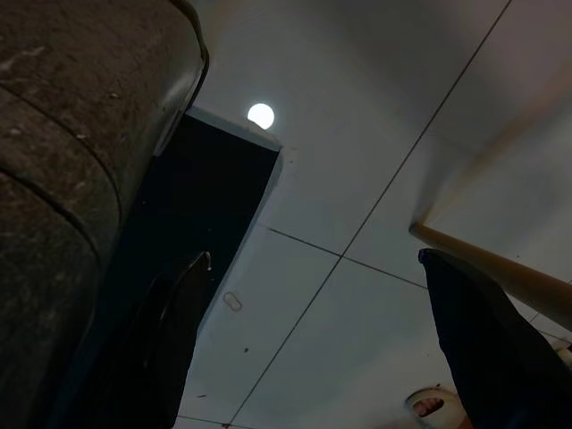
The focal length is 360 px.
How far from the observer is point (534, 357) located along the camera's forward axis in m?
0.07

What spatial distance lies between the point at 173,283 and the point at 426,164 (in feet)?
1.83

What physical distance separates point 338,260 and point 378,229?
0.09 m

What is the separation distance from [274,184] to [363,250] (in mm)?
203

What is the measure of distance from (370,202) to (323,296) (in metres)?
0.20

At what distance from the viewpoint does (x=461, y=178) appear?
58.9 cm

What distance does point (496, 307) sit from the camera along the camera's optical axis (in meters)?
0.08

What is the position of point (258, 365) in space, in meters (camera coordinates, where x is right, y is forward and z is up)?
(-0.057, 0.729, -0.319)

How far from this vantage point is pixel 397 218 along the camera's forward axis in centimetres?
61.6

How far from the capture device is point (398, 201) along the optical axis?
1.978 ft

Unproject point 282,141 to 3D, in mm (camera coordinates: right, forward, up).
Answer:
(-6, 537, 99)

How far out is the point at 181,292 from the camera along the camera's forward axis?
3.45 inches

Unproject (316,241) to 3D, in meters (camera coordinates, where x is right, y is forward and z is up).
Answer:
(0.051, 0.624, -0.057)

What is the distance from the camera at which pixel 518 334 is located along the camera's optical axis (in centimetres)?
7.3

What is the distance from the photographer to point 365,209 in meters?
0.60

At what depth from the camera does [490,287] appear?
0.08 m

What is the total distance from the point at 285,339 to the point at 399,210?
33.1 cm

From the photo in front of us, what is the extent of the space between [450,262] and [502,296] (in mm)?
16
